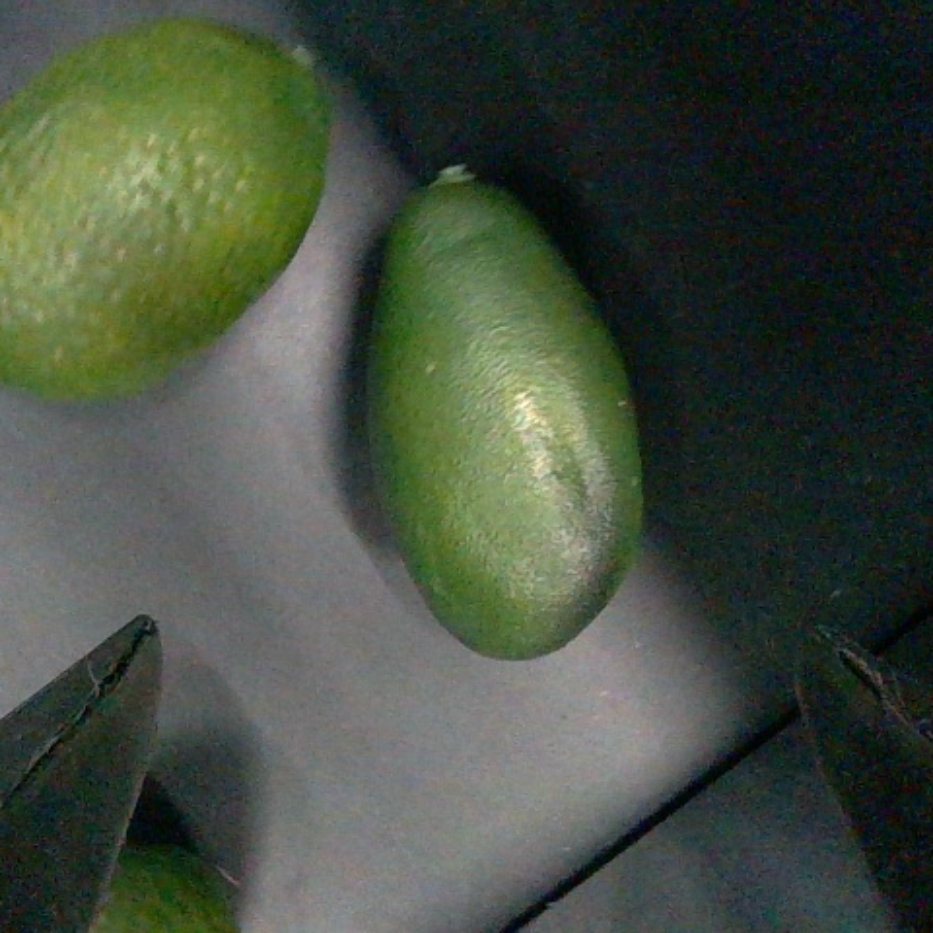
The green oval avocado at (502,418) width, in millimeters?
51
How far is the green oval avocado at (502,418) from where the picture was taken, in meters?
0.137
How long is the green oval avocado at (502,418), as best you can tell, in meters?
0.098
